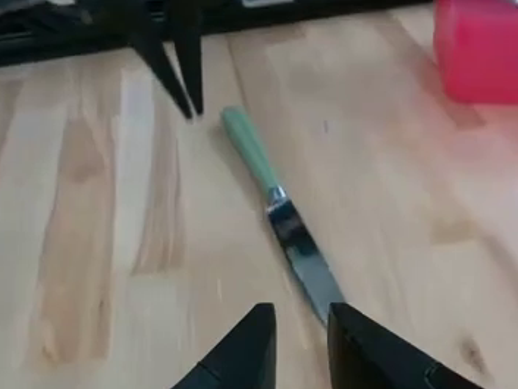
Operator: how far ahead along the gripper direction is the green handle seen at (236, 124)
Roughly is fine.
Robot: Close to 26 centimetres.
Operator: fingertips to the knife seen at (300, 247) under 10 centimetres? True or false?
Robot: false
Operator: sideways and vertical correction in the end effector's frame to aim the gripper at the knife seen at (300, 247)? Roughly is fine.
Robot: It's 1 centimetre to the right and 4 centimetres down in the gripper's frame.
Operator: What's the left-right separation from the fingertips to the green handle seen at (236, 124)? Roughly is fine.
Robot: Something like 3 centimetres to the left.
